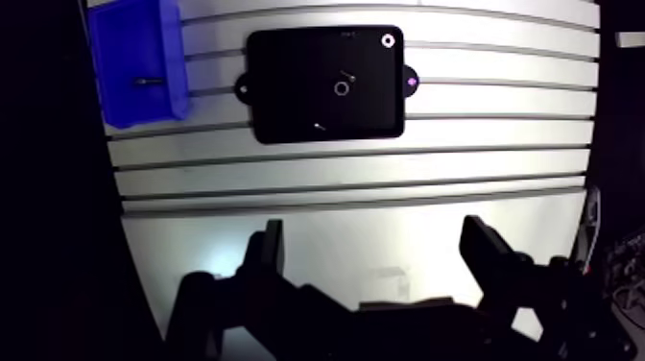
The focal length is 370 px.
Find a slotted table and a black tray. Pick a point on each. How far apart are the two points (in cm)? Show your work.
Slotted table: pixel (384, 173), depth ≈ 52.1 cm
Black tray: pixel (287, 68), depth ≈ 46.2 cm
Difference across the image ≈ 19.1 cm
Depth difference = 52.1 - 46.2 = 5.9 cm
Straight-line distance = sqrt(difference across the image^2 + depth difference^2) = sqrt(19.1^2 + 5.9^2) = 20.0 cm
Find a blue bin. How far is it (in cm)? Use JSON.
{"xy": [130, 49], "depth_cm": 44.8}
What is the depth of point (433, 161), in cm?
51.4
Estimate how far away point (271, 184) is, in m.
0.528
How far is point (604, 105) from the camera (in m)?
0.487
